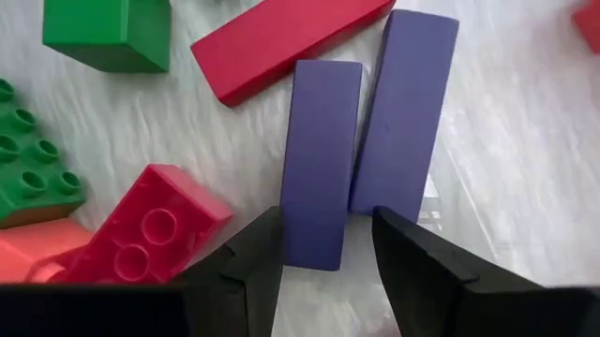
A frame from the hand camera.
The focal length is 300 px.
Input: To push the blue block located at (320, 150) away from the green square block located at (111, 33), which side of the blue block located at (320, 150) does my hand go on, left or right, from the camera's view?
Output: Left.
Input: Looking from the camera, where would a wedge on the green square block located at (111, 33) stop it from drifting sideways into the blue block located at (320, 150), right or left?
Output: Right.
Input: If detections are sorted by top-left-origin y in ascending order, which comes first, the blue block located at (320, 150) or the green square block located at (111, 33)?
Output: The green square block.
